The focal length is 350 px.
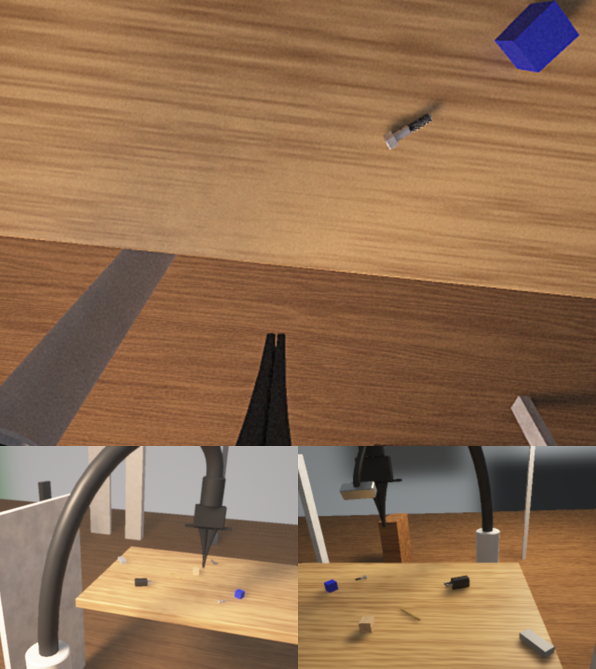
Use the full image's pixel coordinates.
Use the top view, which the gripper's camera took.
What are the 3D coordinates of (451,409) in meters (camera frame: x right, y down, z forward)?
(0.655, 0.795, 1.463)

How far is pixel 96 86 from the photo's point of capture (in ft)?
0.693

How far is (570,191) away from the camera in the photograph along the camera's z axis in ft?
0.746

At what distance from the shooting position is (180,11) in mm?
191

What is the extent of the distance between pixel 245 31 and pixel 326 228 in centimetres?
13.0

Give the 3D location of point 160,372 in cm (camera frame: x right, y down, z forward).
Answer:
(-56.2, 61.5, 143.1)

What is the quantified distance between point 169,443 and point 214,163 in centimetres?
189.7

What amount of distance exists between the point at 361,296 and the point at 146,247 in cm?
101.7

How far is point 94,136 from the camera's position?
0.225 metres

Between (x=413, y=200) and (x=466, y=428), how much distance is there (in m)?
1.722

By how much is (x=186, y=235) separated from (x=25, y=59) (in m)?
0.137

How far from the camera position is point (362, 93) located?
0.674ft

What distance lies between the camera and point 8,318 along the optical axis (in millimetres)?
1322

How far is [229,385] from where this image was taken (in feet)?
4.758

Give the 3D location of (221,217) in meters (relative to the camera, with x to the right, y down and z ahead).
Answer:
(-0.054, -0.003, 0.249)

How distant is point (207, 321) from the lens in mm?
1283

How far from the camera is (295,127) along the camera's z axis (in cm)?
21.7
